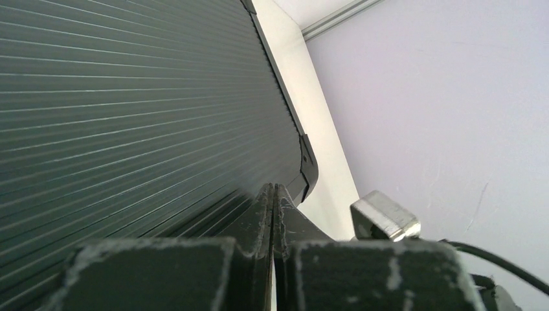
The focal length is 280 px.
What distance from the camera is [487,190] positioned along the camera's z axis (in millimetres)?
704

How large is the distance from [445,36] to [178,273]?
0.888m

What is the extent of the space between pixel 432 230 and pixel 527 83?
0.428m

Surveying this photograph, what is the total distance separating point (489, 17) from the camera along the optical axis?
0.678 metres

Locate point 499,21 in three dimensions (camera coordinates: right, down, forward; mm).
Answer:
(544, -330, 670)

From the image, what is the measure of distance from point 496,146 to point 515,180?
0.092 meters

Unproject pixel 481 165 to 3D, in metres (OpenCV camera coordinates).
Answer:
(0.528, 0.022, 0.705)

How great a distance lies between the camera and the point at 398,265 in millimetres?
32

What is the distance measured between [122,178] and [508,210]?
0.875 meters

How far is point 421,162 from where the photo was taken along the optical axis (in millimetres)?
765

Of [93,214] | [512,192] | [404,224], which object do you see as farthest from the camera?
[512,192]

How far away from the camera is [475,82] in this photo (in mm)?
700

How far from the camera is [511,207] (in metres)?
0.685

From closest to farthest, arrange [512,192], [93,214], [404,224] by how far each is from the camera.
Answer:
[93,214] → [404,224] → [512,192]

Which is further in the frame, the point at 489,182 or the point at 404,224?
the point at 489,182

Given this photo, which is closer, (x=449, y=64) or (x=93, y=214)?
(x=93, y=214)

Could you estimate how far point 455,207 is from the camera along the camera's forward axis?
2.418ft

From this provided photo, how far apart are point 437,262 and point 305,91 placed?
2.129 ft

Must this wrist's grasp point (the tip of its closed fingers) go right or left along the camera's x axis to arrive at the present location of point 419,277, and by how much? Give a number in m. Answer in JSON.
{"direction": "right", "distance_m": 0.018}

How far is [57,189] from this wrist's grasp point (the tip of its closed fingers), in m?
0.092

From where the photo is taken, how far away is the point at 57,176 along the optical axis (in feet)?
0.290

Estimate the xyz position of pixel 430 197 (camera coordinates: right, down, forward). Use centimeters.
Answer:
(42.6, 11.2, 76.2)

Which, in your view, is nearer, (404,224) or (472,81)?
(404,224)

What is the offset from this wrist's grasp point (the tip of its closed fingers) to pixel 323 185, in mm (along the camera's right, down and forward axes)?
(94, 38, 392)

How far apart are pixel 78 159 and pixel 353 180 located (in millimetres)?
814

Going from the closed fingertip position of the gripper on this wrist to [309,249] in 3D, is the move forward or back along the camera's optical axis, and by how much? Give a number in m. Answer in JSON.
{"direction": "back", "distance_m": 0.116}

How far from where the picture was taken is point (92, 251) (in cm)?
3.4
